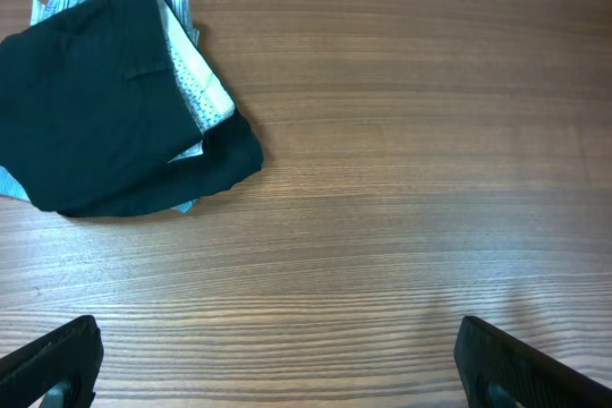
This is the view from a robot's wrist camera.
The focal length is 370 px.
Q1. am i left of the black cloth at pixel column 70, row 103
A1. no

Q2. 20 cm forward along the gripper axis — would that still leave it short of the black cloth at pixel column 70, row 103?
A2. yes

